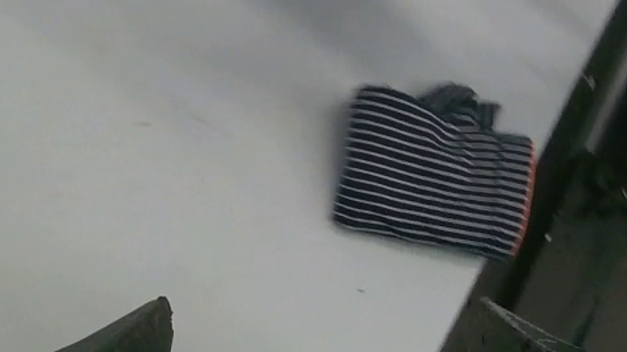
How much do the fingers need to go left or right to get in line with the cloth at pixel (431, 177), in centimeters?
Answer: 7.7 centimeters to the right
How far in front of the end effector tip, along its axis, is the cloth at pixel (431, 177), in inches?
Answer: around 7.2 inches
